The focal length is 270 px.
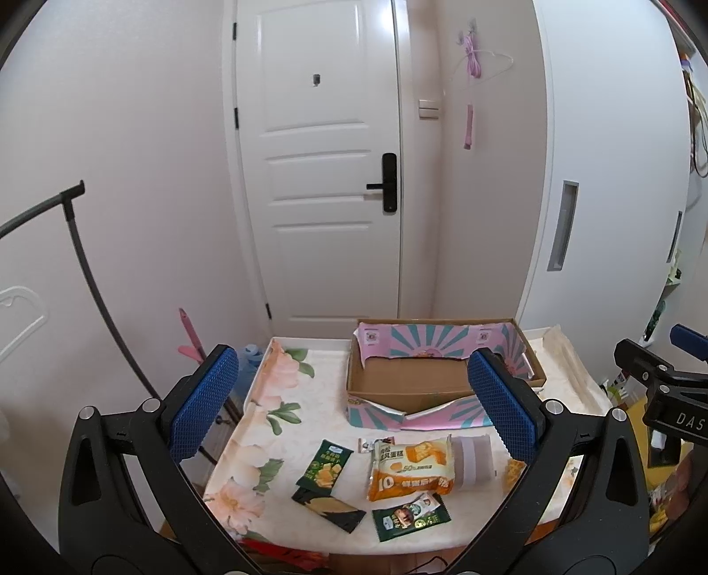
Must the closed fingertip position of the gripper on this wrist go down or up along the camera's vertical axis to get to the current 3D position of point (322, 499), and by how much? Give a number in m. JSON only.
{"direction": "down", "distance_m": 0.281}

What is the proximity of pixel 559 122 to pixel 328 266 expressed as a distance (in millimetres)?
1187

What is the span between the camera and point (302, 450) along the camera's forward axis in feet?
1.177

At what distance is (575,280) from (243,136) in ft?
4.479

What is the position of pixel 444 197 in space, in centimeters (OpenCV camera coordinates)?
(39.6, -32.0, 114.0)

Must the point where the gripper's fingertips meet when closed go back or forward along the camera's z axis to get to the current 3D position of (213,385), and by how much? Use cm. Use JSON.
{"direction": "back", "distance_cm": 4.7}

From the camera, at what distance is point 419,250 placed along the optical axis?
131.6cm

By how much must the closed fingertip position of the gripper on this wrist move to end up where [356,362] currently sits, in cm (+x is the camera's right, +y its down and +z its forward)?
(0.4, 12.0, 30.8)

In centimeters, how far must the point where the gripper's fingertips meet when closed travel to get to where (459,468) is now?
31.9

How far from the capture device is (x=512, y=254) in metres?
0.558

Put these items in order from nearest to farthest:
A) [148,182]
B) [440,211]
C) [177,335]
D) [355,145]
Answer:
[148,182]
[177,335]
[355,145]
[440,211]

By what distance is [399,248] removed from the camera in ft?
4.321

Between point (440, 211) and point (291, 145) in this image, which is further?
point (440, 211)

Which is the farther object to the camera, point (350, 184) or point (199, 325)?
point (350, 184)

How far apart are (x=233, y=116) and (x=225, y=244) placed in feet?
1.996

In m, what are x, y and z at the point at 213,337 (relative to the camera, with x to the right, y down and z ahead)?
(-0.610, 0.293, 1.048)

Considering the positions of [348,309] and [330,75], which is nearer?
[330,75]

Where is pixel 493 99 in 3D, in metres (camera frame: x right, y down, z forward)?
(0.350, -0.431, 0.524)

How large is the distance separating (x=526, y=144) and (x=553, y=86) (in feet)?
0.484

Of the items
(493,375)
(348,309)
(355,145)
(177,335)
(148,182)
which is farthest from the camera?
(348,309)

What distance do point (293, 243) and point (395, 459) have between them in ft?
3.808

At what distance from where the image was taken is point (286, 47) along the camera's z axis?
89.1 cm

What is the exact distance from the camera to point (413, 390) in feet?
1.498

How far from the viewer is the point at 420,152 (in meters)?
1.103

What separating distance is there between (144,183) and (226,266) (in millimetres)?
600

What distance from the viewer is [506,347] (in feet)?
1.556

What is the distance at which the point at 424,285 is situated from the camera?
141.0 centimetres
